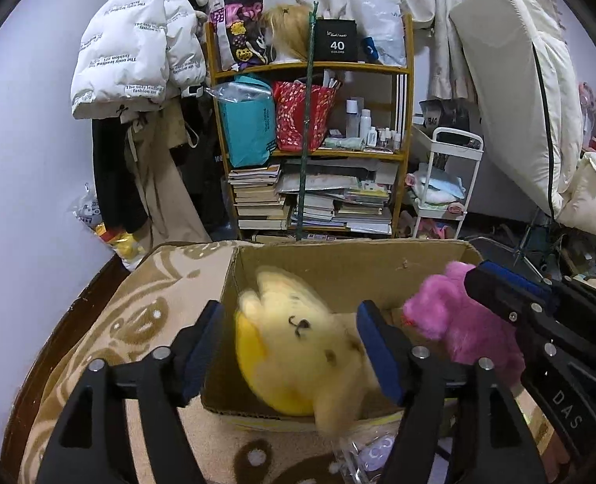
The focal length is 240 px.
Q1. Can you tell if the crowded wooden shelf at (314, 151) is more than 2000 mm away from the camera? Write 1 for yes and 0 for no.
A1. 0

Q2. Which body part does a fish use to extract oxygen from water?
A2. A fish uses its gills to extract oxygen from water.

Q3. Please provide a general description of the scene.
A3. The photo shows a cluttered room in which black gripper arms reach towards an open container with soft toys. It rests on a patterned fabric surface. Behind it are a shelving unit filled with books and bags, a small white trolley and hanging clothes.

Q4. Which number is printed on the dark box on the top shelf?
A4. The number 40

Q5. Find the distance between the hanging white puffer jacket at (130, 65) and the camera. Tell me briefly.
A5. Approximately 369 mm.

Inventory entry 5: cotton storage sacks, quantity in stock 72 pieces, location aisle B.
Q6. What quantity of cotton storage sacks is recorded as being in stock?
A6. The recorded quantity in stock is 72 pieces.

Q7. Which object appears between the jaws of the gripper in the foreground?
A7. A blurred yellow plush toy

